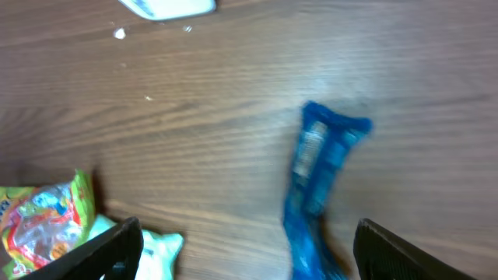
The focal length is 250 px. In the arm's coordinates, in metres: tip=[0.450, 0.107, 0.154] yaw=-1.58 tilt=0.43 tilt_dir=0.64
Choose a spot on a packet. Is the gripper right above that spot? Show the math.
Packet: pixel (161, 245)
Spot straight below the gripper: (291, 160)
Offset right in the picture ≈ -0.137 m
Offset up in the picture ≈ -0.099 m
Picture right, in the arm's axes = (cos(yaw), sin(yaw)) = (cos(-1.58), sin(-1.58)) = (-0.009, -1.000)
Picture up, in the arm's axes = (-sin(yaw), cos(yaw)) = (1.000, -0.009)
Move = offset right · picture right + offset up · picture up = -0.137 · (-0.009, -1.000) + (-0.099) · (1.000, -0.009) = (-0.098, 0.138) m
New position = tip + move = (0.450, 0.107) + (-0.098, 0.138) = (0.352, 0.245) m
Length of the move = √((-0.098)² + 0.138²) = 0.169 m
Lined up (within 0.02 m)? 0.169 ≥ 0.02, so no
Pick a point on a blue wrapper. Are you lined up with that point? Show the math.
Blue wrapper: pixel (332, 131)
Spot straight below the gripper: (291, 160)
Offset right in the picture ≈ 0.037 m
Offset up in the picture ≈ 0.030 m
Picture right, in the arm's axes = (cos(yaw), sin(yaw)) = (cos(-1.58), sin(-1.58)) = (-0.009, -1.000)
Picture up, in the arm's axes = (-sin(yaw), cos(yaw)) = (1.000, -0.009)
Move = offset right · picture right + offset up · picture up = 0.037 · (-0.009, -1.000) + 0.030 · (1.000, -0.009) = (0.030, -0.037) m
New position = tip + move = (0.450, 0.107) + (0.030, -0.037) = (0.480, 0.070) m
Length of the move = √(0.030² + (-0.037)²) = 0.048 m
Lined up (within 0.02 m)? 0.048 ≥ 0.02, so no
